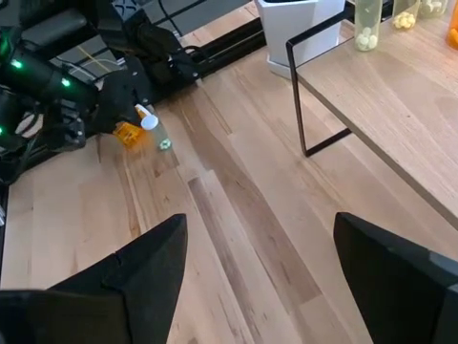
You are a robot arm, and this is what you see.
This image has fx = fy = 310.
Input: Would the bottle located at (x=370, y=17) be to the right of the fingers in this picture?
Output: Yes
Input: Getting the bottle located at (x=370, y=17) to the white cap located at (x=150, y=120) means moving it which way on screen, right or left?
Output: Left
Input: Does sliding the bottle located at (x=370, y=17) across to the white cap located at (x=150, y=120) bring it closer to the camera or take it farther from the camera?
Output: Farther
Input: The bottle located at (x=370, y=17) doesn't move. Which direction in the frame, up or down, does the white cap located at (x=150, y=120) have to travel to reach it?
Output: Up
